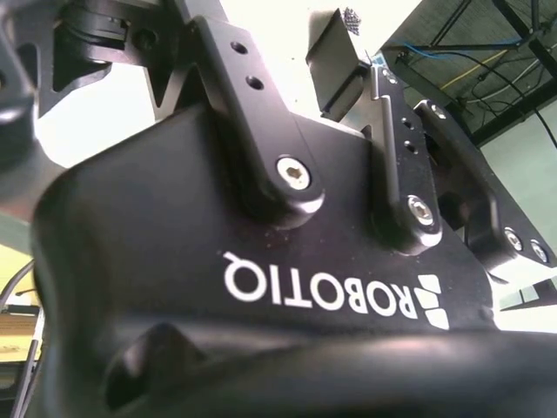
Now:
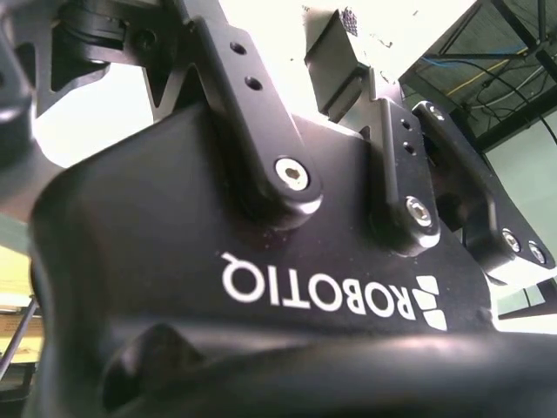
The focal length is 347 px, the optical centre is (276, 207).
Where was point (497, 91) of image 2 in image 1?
[492, 85]
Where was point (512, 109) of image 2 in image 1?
[508, 103]
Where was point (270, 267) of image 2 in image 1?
moved
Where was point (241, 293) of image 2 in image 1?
moved
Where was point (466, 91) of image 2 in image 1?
[460, 85]
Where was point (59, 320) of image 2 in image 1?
on the gripper
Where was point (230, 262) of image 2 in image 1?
moved
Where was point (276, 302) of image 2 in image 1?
moved
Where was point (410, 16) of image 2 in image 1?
out of view
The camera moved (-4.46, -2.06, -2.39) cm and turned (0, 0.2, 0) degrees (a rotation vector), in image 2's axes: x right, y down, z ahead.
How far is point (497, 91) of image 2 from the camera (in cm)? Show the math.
Same point in image 1: (492, 85)
Lens distortion: small
Without the rotation = (492, 85) rotated by (0, -0.2, 0) degrees = (490, 85)
Parallax in x = 490 - 497 = -7 px, too small to triangulate
Depth: about 156.5 cm
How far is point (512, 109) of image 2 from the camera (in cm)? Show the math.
Same point in image 1: (508, 103)
Lens distortion: small
Without the rotation = (508, 103) rotated by (0, -0.2, 0) degrees = (506, 103)
Parallax in x = 506 - 512 = -6 px, too small to triangulate
Depth: about 161.6 cm
